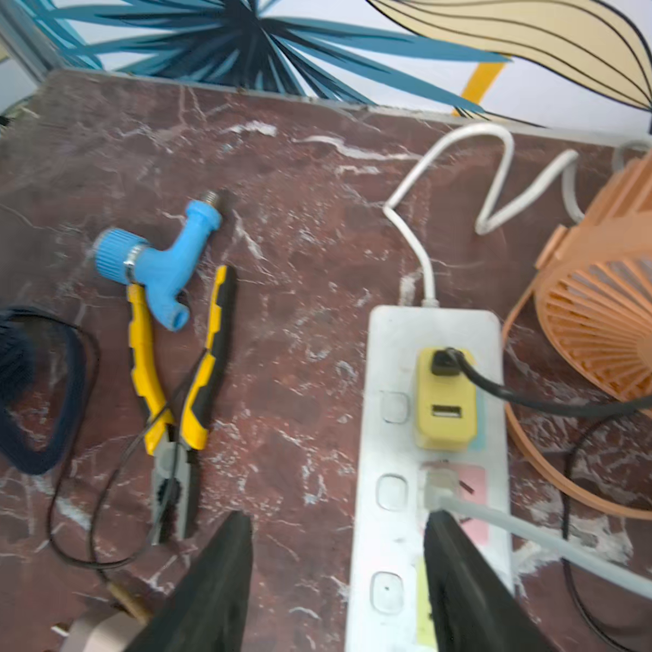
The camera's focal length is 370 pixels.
How far is the white plug at (x=439, y=482) laterally from where the fingertips are, in mm? Answer in a sentence. Answer: Centering the tool tip on the white plug at (x=439, y=482) calls for a sideways translation of 50 mm right.
How far left/right must the TCP travel to sit in line with the yellow adapter at (x=445, y=406), in mm? Answer in a sentence. Answer: Measured left/right from the fingertips, the yellow adapter at (x=445, y=406) sits 48 mm right.
